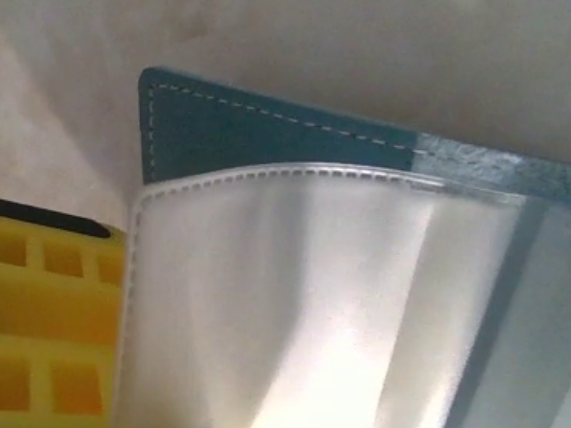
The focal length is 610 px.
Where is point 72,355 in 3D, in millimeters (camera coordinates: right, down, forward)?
(-34, 22, 91)

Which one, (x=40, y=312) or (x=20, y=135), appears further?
(x=20, y=135)

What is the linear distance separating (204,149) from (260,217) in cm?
4.4

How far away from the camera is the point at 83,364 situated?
3.58 inches

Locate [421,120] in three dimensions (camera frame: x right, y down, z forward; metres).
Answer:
(0.021, -0.015, 0.100)

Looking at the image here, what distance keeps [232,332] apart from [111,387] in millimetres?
24

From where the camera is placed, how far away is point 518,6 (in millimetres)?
88

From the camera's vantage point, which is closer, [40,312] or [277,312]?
[277,312]

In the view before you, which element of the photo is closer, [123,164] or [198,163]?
[198,163]

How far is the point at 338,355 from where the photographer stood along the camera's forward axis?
0.294 feet

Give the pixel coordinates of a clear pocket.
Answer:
(303, 316)

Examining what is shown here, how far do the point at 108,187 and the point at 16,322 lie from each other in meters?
0.062

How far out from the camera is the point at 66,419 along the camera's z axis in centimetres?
8.1

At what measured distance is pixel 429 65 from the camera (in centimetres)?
9.8

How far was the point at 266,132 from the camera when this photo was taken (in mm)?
110

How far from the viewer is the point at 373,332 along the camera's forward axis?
0.092m

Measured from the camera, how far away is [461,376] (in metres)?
0.095
